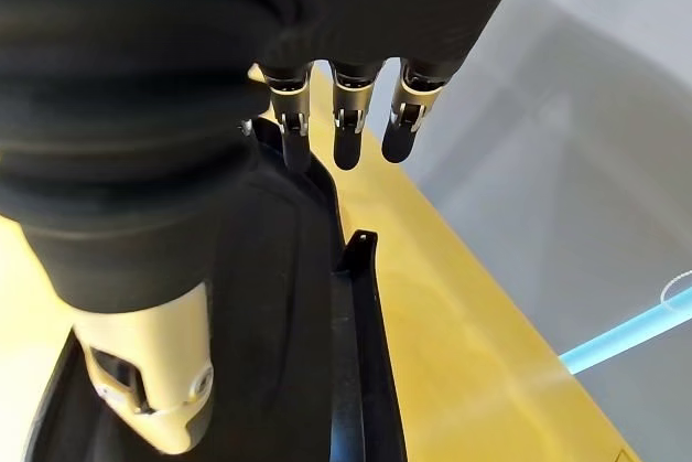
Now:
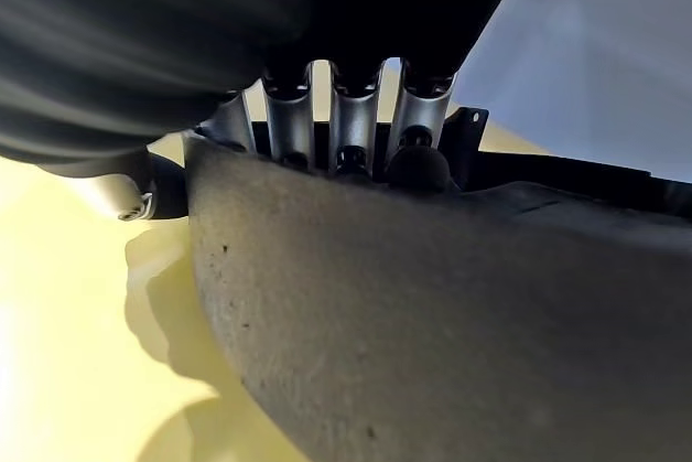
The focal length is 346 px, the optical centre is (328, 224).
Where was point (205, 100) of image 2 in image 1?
on the gripper
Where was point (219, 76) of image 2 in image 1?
on the gripper
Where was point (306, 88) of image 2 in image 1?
on the gripper
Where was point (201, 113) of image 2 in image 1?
on the gripper
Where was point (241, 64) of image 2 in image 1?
on the gripper
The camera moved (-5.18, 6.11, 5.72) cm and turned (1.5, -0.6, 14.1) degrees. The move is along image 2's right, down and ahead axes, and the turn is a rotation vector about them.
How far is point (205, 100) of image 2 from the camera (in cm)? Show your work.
Same point in image 1: it moves with the camera, so can't triangulate
Estimated depth ≈ 7.6 cm
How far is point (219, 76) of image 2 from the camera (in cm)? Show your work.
Same point in image 1: it moves with the camera, so can't triangulate
Estimated depth ≈ 6.7 cm
